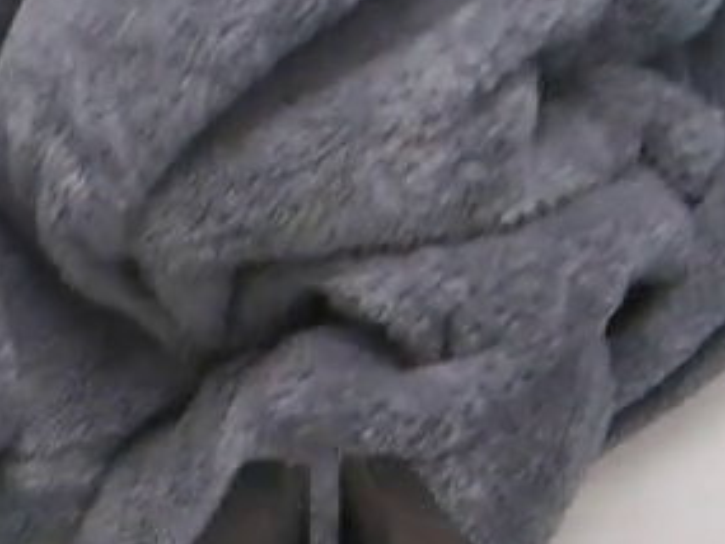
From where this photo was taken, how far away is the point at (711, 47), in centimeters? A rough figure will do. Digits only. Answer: 33
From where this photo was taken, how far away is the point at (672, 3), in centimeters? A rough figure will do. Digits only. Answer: 30
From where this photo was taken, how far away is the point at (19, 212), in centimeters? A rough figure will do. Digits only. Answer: 27
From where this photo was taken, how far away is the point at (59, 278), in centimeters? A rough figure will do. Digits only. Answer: 29
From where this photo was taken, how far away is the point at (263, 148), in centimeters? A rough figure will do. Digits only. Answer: 25
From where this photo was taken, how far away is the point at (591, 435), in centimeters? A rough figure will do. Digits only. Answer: 28
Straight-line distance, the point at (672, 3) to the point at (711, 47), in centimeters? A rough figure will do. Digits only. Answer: 3
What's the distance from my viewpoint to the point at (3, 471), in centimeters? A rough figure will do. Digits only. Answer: 28
